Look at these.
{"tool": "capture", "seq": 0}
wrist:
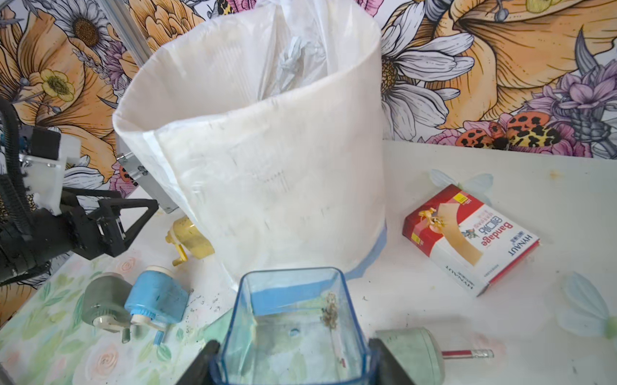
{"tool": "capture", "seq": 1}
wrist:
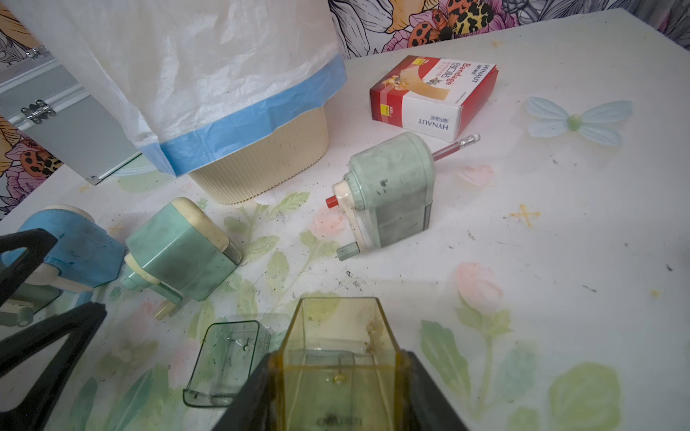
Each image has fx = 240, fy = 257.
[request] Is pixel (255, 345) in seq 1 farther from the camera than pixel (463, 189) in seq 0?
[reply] nope
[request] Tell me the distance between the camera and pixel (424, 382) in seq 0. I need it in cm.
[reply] 23.5
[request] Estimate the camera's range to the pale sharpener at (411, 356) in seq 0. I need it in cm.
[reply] 23.9
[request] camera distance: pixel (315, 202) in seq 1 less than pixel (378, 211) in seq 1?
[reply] nope
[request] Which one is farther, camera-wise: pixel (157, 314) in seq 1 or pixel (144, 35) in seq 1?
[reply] pixel (157, 314) in seq 1
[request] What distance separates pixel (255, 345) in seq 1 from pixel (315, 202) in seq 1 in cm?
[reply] 16.0
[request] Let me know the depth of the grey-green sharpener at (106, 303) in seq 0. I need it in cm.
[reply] 34.9
